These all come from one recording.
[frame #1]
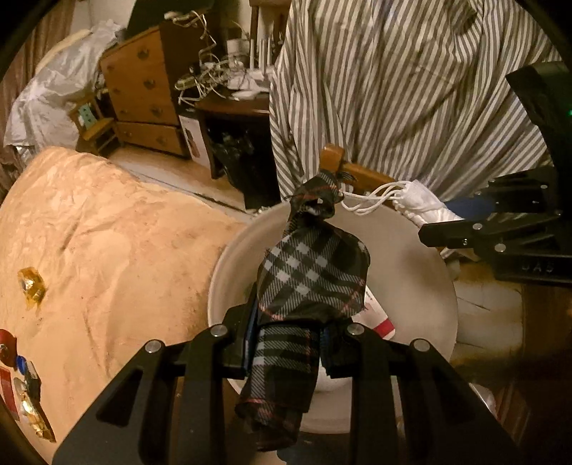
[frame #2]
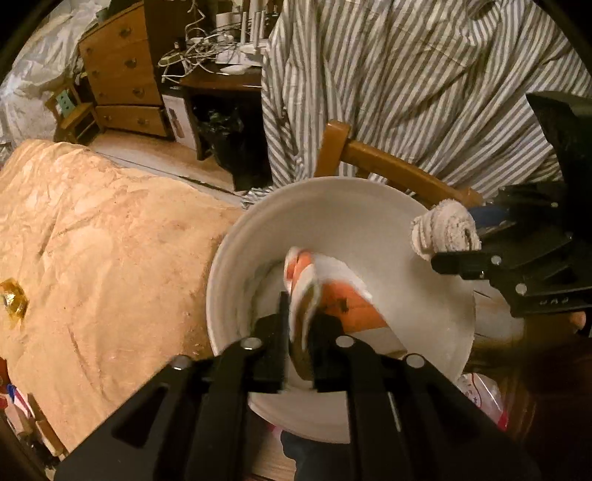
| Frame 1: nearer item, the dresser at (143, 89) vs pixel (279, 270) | pixel (279, 270) |
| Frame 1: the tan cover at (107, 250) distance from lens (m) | 0.222 |
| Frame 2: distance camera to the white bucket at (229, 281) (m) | 0.177 |
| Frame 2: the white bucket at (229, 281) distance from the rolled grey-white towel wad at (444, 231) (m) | 0.167 |
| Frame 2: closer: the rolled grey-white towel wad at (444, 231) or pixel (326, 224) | rolled grey-white towel wad at (444, 231) |
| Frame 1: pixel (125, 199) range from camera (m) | 0.273 |
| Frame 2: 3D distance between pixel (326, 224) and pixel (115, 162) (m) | 1.344 |
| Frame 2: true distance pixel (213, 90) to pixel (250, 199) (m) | 0.441 |
